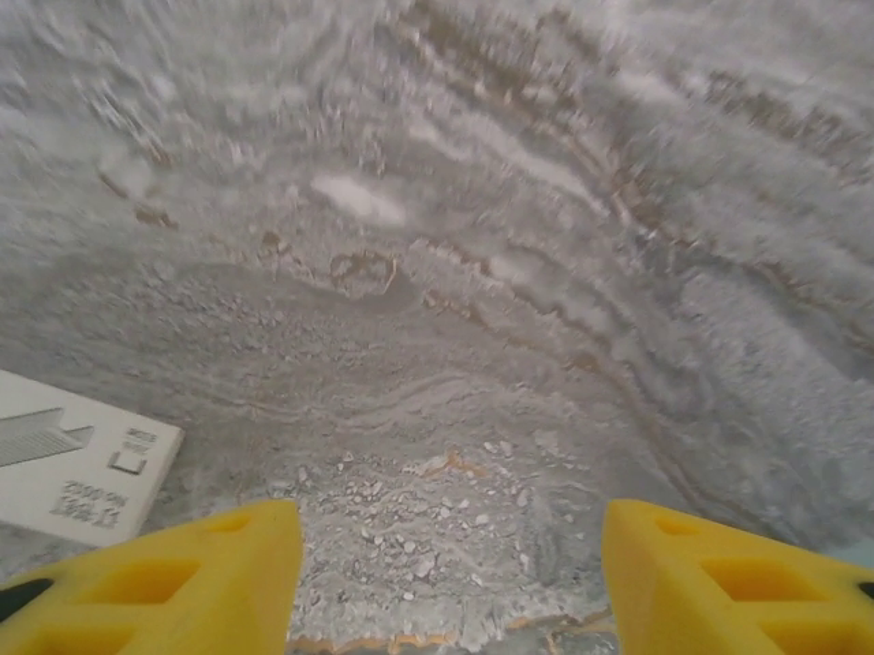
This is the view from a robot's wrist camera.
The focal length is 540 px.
Operator: Whether the white printed card at (68, 471) is to the gripper's right.
Robot: nope
Operator: From the fingertips, how far forward (along the gripper axis) is the white printed card at (68, 471)?
Robot: 3 centimeters
